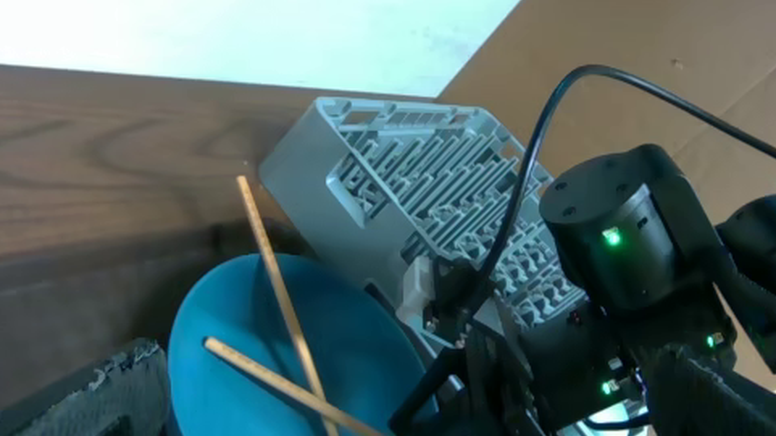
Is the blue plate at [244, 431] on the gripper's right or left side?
That's left.

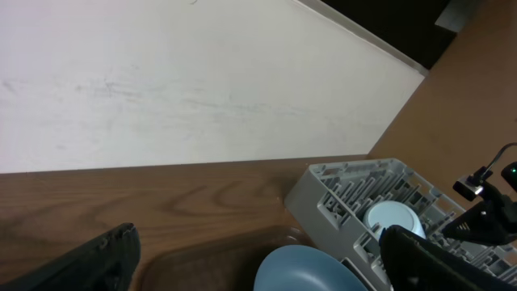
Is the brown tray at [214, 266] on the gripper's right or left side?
That's left.

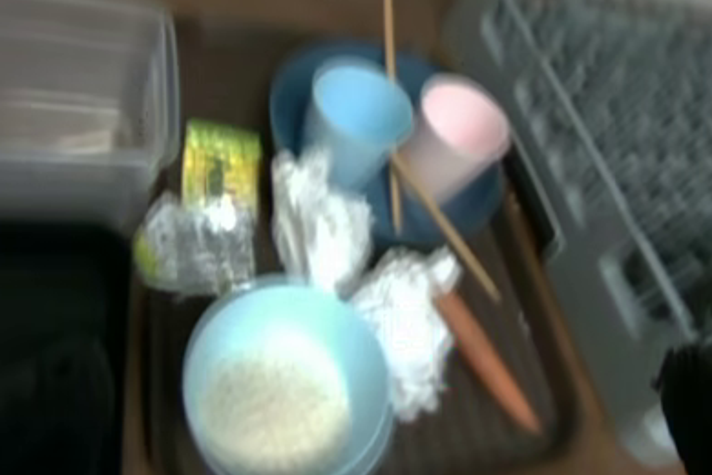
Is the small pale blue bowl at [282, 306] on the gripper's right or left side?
That's left.

